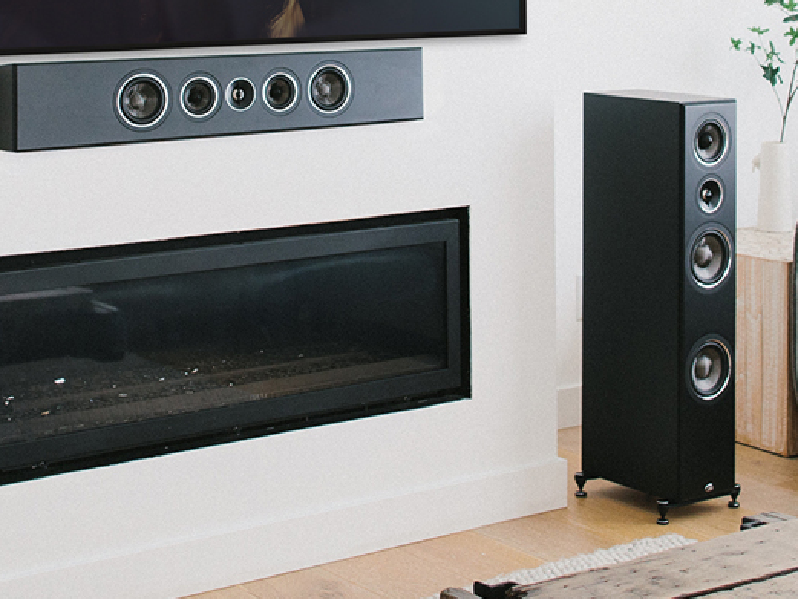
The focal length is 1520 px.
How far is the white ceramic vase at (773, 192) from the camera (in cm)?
427.3
